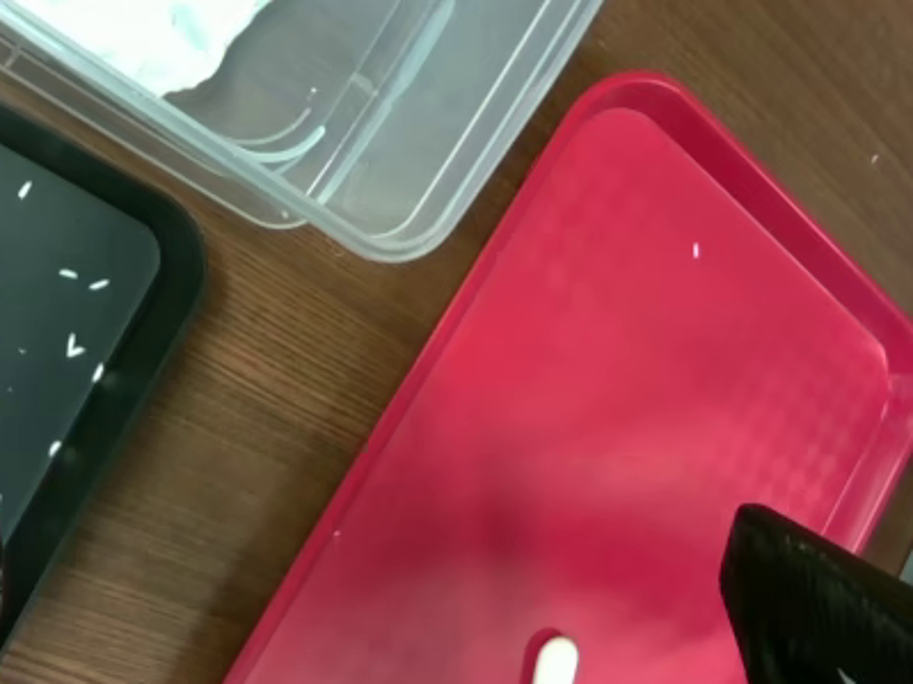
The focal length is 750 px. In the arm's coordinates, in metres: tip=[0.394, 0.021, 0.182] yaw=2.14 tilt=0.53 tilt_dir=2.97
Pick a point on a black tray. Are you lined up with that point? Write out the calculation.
Black tray: at (97, 225)
Where the gripper would land: (179, 337)
Offset right in the picture ≈ -0.027 m
Offset up in the picture ≈ 0.040 m
Picture right, in the arm's axes = (cos(yaw), sin(yaw)) = (cos(2.14), sin(2.14)) = (-0.539, 0.842)
Picture up, in the arm's axes = (-sin(yaw), cos(yaw)) = (-0.842, -0.539)
Move = offset right · picture right + offset up · picture up = -0.027 · (-0.539, 0.842) + 0.040 · (-0.842, -0.539) = (-0.019, -0.044) m
Goal = tip + move = (0.394, 0.021) + (-0.019, -0.044) = (0.375, -0.023) m
Distance to move = √((-0.019)² + (-0.044)²) = 0.048 m
Lined up (within 0.02 m)? 0.048 ≥ 0.02, so no
